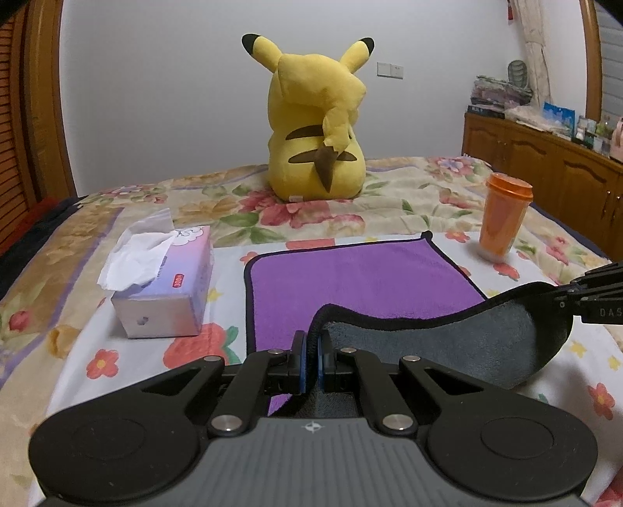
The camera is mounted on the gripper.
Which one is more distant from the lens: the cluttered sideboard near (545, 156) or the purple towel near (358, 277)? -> the cluttered sideboard
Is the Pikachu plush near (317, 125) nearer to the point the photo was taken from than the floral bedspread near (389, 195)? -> yep
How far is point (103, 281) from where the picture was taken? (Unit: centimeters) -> around 22.9 centimeters
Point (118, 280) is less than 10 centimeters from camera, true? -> nope
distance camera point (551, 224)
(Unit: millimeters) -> around 602 millimeters
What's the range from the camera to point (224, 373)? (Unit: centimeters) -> around 9.1 centimeters
